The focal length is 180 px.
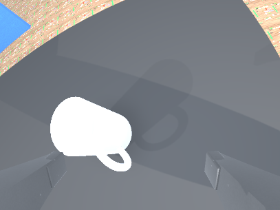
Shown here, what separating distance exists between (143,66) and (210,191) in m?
0.231

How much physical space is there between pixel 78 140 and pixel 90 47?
203mm

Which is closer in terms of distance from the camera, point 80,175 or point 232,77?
point 232,77

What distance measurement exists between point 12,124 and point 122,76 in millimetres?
326

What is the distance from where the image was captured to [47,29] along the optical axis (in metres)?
1.407

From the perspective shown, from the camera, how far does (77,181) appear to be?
299 mm

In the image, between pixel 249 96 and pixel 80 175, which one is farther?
pixel 80 175

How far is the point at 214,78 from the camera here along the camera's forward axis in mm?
266

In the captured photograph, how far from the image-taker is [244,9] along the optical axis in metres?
0.273

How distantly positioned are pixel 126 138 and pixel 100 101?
9.1cm

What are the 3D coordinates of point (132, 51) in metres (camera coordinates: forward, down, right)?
(0.321, -0.098, -0.014)

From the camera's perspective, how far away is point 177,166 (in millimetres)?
256

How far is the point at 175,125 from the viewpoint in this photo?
270mm

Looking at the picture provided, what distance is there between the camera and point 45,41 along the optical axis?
1.372m

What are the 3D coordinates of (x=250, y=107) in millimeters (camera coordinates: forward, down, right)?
(240, 4, 169)

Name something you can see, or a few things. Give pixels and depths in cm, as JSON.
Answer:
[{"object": "mug", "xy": [80, 129], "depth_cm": 26.1}]

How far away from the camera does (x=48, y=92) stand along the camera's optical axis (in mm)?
364
